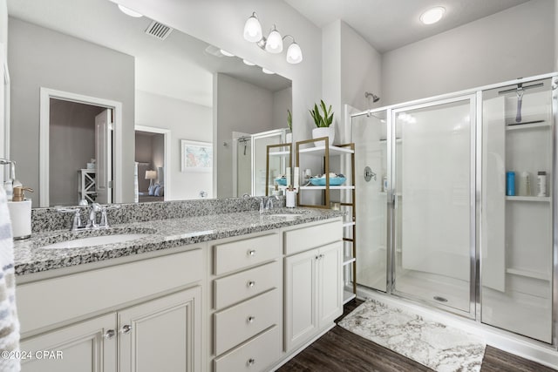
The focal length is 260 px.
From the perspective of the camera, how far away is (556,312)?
1550 millimetres

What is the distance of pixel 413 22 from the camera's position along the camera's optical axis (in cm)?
246

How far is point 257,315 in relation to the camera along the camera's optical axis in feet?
4.18

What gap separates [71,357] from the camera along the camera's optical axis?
75cm

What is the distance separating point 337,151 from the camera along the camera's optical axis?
2230 millimetres

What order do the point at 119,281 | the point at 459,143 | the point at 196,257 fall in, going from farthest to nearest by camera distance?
the point at 459,143 > the point at 196,257 > the point at 119,281

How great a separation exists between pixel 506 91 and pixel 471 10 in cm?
107

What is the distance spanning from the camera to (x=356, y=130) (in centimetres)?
251

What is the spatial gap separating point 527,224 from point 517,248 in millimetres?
189

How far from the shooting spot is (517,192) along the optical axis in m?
1.80

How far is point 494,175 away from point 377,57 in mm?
1869

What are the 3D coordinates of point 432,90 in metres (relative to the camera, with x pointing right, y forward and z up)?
(1.63, 2.74, 1.02)

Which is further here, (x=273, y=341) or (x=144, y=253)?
(x=273, y=341)

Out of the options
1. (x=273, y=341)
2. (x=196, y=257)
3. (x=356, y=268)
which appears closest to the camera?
(x=196, y=257)

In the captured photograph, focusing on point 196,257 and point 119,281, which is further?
point 196,257

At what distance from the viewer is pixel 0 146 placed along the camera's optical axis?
0.99 m

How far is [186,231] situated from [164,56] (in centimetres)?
106

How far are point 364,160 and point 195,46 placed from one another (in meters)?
1.74

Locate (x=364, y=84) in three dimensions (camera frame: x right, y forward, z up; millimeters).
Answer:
(922, 2768, 1095)

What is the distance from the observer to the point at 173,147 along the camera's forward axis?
1.54 metres

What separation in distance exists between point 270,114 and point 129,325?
1.70 m

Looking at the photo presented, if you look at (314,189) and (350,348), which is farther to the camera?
(314,189)

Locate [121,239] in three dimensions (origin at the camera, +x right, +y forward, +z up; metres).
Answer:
(-0.70, 1.15, -0.24)
